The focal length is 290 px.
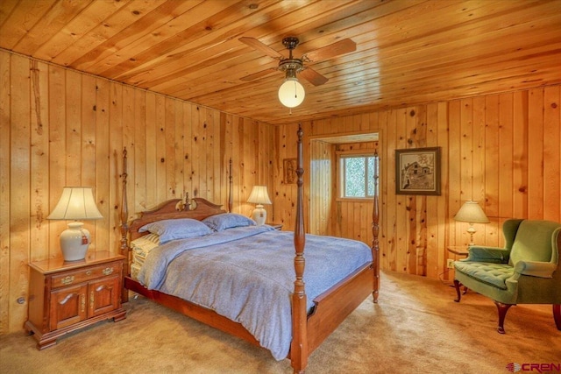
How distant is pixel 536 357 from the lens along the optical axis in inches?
88.0

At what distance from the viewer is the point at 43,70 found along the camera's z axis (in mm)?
2754

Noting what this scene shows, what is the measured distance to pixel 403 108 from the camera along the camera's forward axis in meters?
4.28

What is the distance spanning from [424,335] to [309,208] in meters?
3.04

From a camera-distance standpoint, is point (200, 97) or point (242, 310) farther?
point (200, 97)

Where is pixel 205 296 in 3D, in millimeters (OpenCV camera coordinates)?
(-613, 896, 2332)

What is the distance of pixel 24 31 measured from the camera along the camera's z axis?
7.24ft

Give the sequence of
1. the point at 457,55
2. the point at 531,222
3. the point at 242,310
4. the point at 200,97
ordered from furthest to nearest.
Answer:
the point at 200,97 > the point at 531,222 > the point at 457,55 > the point at 242,310

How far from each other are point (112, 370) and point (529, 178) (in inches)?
185

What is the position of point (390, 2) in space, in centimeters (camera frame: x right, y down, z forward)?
(69, -116, 179)

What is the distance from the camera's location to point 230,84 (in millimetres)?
3322

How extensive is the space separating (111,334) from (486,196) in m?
4.52

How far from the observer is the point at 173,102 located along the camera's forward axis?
152 inches

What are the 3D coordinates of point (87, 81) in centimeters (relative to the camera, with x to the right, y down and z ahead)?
(-207, -113, 306)

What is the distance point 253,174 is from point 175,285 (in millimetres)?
2873

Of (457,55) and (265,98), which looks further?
(265,98)

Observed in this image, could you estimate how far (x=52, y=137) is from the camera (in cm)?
282

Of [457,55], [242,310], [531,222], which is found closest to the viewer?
[242,310]

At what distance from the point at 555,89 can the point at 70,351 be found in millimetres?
5572

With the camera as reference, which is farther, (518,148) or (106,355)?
(518,148)

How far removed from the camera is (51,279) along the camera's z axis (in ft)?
7.82

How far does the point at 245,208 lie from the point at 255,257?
8.25 ft

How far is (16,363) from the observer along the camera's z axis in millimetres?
2156
